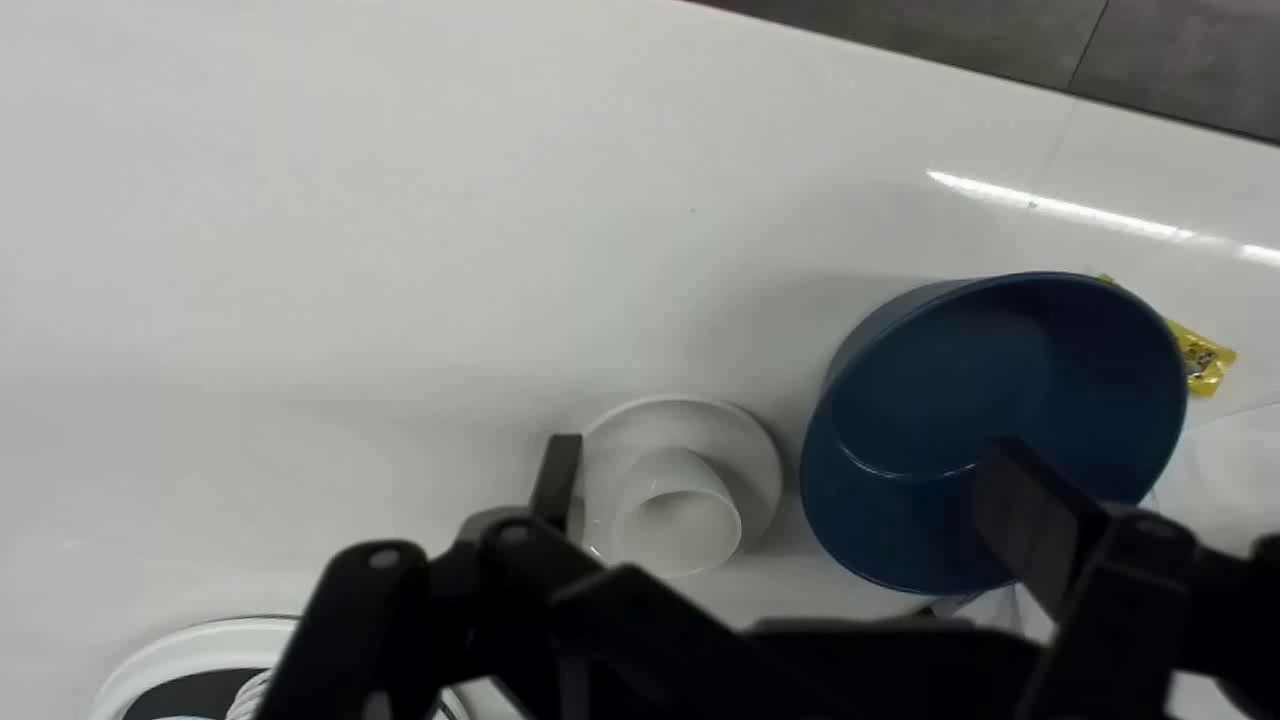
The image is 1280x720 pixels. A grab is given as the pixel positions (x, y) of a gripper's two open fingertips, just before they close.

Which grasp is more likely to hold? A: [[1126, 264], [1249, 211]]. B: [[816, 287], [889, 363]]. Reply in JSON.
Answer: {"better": "B", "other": "finger_hits_object"}

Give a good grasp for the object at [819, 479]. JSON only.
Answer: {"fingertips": [[976, 517], [989, 559]]}

